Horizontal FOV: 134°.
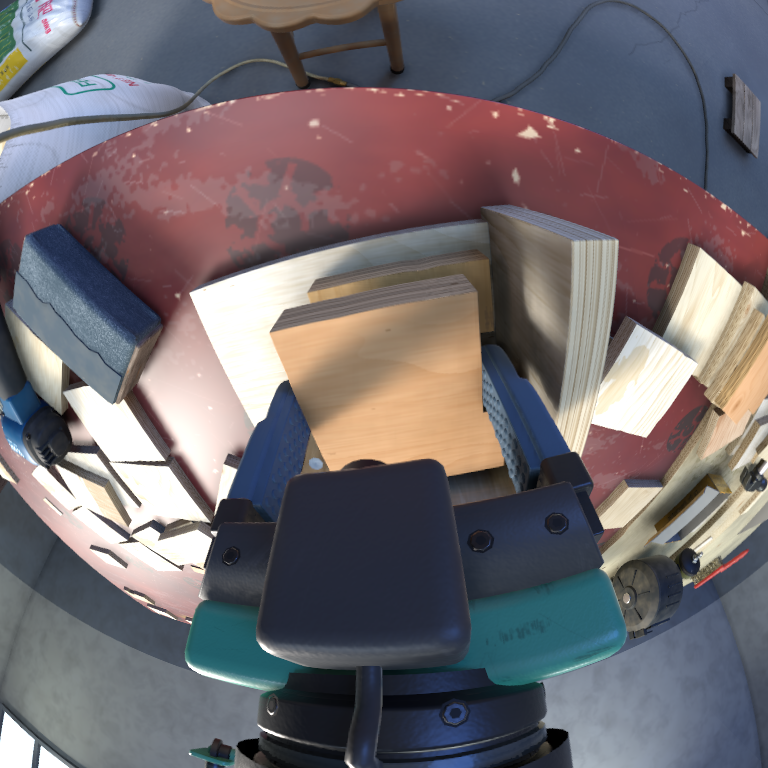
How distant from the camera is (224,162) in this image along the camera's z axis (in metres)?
0.123

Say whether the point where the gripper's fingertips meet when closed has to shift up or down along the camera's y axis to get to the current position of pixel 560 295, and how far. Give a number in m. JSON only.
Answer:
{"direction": "up", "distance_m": 0.024}

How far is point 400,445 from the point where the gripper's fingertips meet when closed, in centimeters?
2.6

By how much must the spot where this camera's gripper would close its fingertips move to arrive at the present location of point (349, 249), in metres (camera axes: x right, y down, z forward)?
(-0.018, -0.061, 0.014)

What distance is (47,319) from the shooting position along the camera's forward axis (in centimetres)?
12.6

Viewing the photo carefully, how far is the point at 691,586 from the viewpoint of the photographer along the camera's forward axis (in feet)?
4.670

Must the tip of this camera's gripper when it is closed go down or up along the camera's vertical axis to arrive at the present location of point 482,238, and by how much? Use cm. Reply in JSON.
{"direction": "up", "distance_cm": 6.6}

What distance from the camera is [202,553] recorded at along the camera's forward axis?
1.014 feet

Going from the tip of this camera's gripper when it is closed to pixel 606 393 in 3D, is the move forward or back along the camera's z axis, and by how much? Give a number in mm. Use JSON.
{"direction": "forward", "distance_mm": 47}

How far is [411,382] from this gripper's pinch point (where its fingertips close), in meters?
0.017

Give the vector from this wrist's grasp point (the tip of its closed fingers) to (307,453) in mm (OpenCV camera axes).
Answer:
(-48, 43, 61)

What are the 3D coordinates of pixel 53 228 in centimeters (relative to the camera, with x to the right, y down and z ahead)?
(-21.2, -10.0, 11.5)

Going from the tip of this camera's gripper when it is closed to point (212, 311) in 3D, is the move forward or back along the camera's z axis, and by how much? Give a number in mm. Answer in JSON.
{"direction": "forward", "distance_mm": 29}

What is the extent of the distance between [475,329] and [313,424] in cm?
6.9

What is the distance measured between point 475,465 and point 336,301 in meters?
0.091

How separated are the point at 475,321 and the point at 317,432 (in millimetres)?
72

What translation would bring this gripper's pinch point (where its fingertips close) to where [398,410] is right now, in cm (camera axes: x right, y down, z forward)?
(0.3, 1.1, -0.8)

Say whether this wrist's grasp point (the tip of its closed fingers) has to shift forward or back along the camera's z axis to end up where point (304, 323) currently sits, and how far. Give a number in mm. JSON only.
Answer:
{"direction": "back", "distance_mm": 28}

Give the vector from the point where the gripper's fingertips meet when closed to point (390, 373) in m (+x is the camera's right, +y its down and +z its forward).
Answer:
(0.000, -0.002, -0.017)

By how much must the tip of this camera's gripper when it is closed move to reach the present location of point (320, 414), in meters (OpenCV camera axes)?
(-0.026, 0.013, -0.007)
